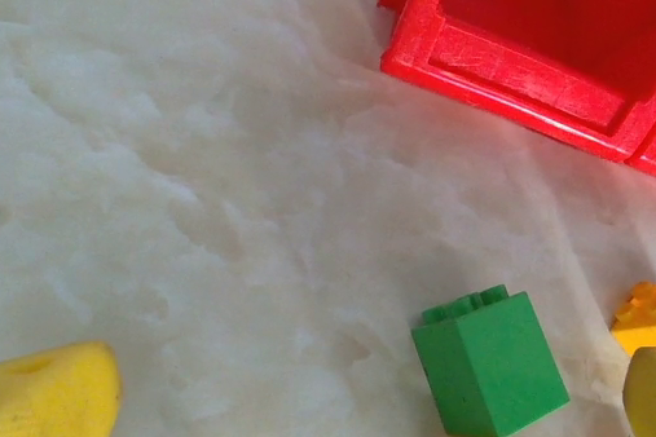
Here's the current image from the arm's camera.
Where along the depth axis is the green lego, counting from the camera, in inches? Roughly is fine. Format: JSON
Answer: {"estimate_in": 6}
i wonder if the green lego is wider than 4 inches
Format: JSON
Answer: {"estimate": false}
